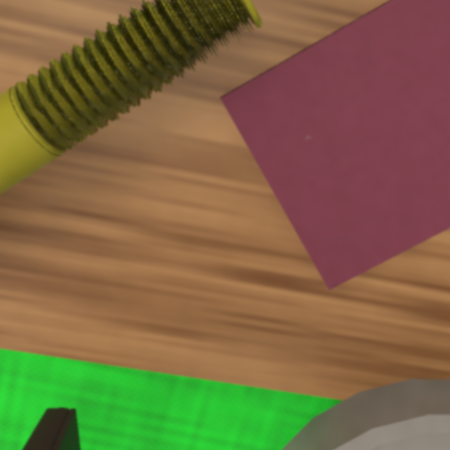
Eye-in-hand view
Question: Need the left-right offset of the bolt wrt the fingertips.
Answer: 5.5 cm to the left.

Question: Need the left-right offset of the tile at (379, 134) wrt the fingertips.
Answer: 1.8 cm to the right.

Question: Need the left-right offset of the point at (181, 426) wrt the fingertips.
Answer: 2.9 cm to the left.

